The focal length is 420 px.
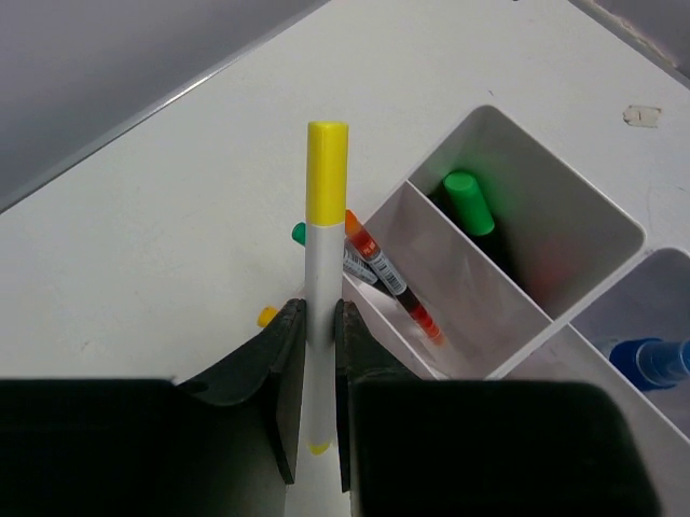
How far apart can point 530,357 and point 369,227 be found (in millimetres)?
115

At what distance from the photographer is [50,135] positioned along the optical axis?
37.2cm

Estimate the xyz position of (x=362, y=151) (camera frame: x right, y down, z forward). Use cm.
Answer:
(2.1, -9.0, 34.3)

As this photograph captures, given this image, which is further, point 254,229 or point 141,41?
point 141,41

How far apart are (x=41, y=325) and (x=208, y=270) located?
127 millimetres

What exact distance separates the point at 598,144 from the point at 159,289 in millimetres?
363

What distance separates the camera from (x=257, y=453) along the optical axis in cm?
6.3

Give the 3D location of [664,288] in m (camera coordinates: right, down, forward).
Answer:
(0.141, 0.011, 0.179)

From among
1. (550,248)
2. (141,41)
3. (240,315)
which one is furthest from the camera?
(141,41)

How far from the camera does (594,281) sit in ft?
0.616

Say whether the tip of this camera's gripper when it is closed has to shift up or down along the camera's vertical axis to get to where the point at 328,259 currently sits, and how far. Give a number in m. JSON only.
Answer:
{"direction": "up", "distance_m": 0.018}

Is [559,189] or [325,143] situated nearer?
[325,143]

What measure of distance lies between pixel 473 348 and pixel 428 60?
9.92 inches

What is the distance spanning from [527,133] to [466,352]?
0.492 feet

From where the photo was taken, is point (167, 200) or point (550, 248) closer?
point (550, 248)

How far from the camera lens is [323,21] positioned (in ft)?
1.275

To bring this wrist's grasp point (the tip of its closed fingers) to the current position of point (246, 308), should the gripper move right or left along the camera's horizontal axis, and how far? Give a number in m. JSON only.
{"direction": "left", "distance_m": 0.060}

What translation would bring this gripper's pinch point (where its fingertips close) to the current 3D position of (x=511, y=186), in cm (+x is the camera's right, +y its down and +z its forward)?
(9.7, -5.6, 7.1)

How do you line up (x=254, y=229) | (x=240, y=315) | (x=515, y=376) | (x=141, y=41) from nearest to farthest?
1. (x=515, y=376)
2. (x=240, y=315)
3. (x=254, y=229)
4. (x=141, y=41)

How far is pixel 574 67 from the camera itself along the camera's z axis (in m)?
0.364

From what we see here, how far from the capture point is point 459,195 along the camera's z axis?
234mm

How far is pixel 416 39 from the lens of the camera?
14.90 inches

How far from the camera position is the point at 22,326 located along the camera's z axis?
30.5cm

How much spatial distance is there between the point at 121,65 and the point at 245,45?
0.376 feet

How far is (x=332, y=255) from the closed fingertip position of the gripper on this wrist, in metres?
0.023

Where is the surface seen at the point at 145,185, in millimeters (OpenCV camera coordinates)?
(-155, -62, 339)

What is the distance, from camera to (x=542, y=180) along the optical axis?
0.200 meters
